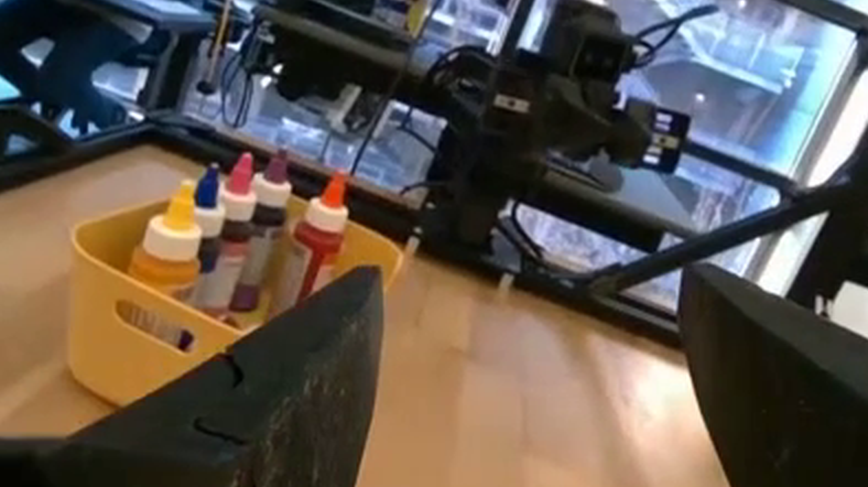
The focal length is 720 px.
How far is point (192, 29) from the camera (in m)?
2.109
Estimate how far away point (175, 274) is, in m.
0.369
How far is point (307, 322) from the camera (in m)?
0.081
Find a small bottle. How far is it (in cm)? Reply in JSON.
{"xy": [272, 181], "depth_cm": 49.5}
